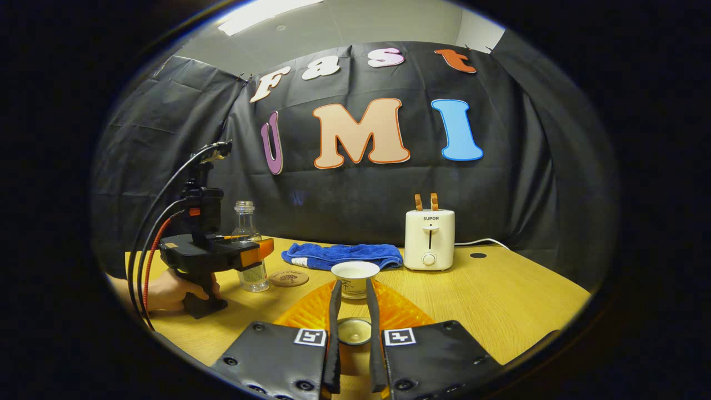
What's the z-distance of the spot at pixel (424, 303) from the camera?
Depth: 0.235 m.

The spot at pixel (370, 131) vs the spot at pixel (318, 193): is the first one nearer the camera? Answer yes or no.
Yes

The spot at pixel (251, 236) and the spot at pixel (265, 226): which is further from the camera?
The spot at pixel (265, 226) is deeper.

Between the spot at pixel (409, 270) and the spot at pixel (424, 303), how far is it?
They're about 0.169 m apart.

The spot at pixel (328, 163): less than 0.32 m from camera? Answer yes or no.
No

Estimate depth: the spot at pixel (409, 270).
That's 0.402 m.

